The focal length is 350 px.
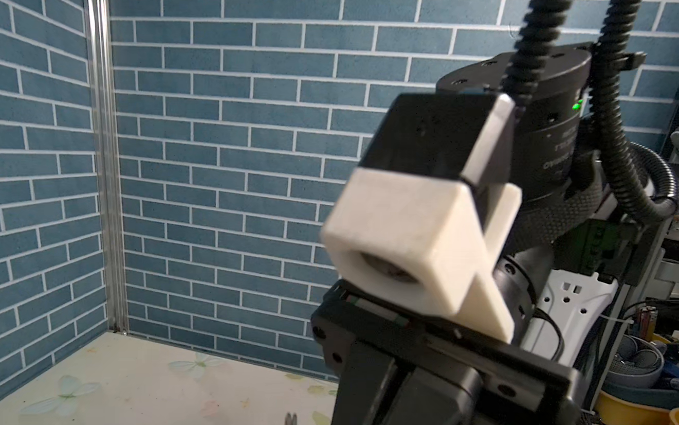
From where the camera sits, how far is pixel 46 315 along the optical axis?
584mm

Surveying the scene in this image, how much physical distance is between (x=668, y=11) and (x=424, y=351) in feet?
2.401

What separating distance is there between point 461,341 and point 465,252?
6.4 cm

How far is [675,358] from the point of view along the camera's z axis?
0.745m

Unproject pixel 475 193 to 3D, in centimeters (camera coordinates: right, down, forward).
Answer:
(2.7, -0.3, 7.8)

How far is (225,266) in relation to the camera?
2.449 feet

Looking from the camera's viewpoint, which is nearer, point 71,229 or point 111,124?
point 71,229

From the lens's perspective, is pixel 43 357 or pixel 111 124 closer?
pixel 43 357

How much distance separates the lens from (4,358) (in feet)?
1.639

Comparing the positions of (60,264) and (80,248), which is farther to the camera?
(80,248)

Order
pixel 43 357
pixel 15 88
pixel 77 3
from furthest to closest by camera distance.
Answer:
pixel 77 3, pixel 43 357, pixel 15 88

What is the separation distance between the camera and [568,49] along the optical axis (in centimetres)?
16.5

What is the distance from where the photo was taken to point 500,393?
118mm

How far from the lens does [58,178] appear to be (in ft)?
2.006

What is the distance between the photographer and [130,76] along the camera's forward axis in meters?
0.707

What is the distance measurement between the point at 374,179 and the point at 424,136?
0.014m

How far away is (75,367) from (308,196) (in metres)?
0.566

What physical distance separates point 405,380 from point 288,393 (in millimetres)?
593

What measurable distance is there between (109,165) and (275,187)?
14.84 inches

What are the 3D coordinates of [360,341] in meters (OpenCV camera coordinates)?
(0.008, 0.047, 0.130)

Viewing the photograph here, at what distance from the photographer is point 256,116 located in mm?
697

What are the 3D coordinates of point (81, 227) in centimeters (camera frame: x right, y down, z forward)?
(-55.2, 2.6, 67.2)

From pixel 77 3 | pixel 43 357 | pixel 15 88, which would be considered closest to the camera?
pixel 15 88
